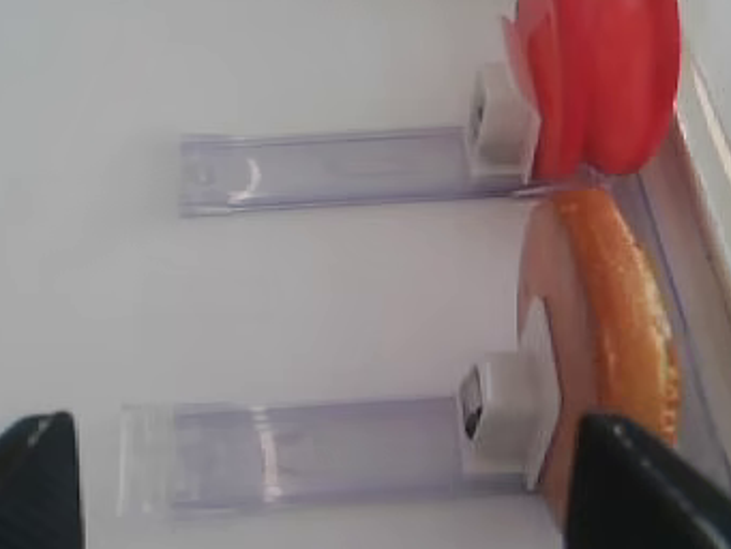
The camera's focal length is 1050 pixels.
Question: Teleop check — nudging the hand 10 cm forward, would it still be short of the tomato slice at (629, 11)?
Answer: Yes.

